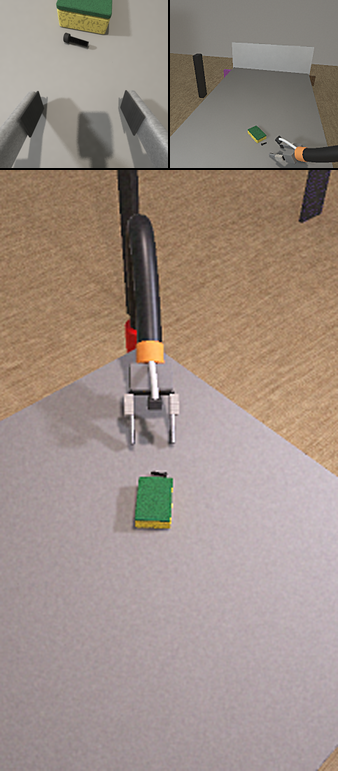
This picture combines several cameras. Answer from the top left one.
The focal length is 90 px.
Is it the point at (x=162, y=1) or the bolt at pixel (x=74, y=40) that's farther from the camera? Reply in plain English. That's the point at (x=162, y=1).
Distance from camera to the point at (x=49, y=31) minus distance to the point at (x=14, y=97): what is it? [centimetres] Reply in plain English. Something like 4 centimetres.
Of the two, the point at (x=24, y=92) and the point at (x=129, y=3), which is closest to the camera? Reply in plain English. Going with the point at (x=24, y=92).
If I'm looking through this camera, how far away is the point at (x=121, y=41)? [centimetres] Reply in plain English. The depth is 15 centimetres.
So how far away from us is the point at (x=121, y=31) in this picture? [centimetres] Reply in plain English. 16 centimetres, roughly.
